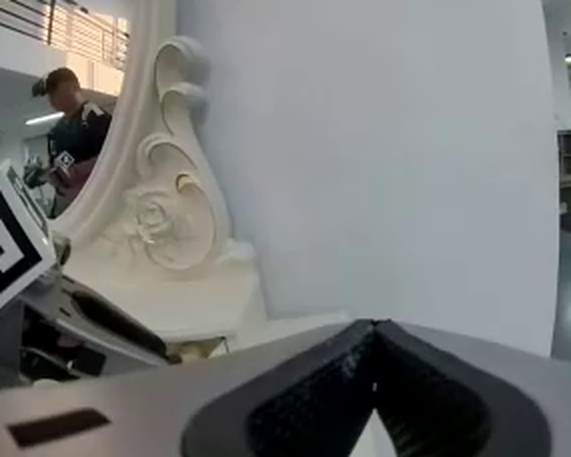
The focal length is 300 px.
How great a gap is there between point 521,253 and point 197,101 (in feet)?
1.940

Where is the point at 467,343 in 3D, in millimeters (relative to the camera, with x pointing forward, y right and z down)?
(83, 55, 39)

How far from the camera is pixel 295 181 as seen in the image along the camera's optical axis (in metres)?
0.454

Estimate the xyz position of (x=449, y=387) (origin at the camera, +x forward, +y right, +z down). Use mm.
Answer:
(67, 39, 43)

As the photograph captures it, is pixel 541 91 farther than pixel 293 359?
Yes

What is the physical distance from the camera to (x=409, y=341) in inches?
3.55

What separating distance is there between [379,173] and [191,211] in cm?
27.6

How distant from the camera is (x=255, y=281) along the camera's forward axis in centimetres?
43.5

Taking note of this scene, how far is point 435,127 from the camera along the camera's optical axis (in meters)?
0.404

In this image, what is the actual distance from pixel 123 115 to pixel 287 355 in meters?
0.424

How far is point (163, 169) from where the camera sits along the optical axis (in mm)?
422

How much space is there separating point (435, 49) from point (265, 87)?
27.5 cm

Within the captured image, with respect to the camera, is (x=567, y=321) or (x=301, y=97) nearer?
(x=301, y=97)

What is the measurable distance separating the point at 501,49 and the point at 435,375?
0.536 m

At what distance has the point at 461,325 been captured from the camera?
473 mm

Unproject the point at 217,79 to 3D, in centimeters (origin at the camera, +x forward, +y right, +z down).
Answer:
(43.6, -11.3, -22.1)

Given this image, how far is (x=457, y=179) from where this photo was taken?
1.371ft

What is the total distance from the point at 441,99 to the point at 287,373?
0.457 metres

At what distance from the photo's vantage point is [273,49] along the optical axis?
1.353 ft

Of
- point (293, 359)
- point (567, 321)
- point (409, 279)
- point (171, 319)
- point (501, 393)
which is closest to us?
point (501, 393)

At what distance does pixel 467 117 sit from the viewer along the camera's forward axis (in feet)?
1.286

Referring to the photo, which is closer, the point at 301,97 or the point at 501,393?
the point at 501,393

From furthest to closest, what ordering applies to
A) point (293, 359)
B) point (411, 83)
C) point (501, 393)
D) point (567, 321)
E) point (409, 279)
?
point (567, 321) > point (409, 279) > point (411, 83) > point (293, 359) > point (501, 393)
